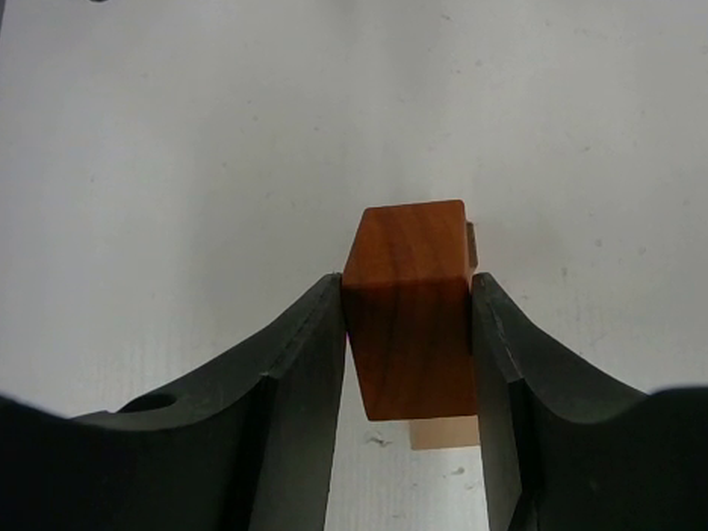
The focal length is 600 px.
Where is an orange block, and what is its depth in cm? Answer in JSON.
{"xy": [406, 282], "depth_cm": 13.6}
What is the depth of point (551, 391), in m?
0.08
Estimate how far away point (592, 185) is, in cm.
26.7
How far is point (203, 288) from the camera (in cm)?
25.3
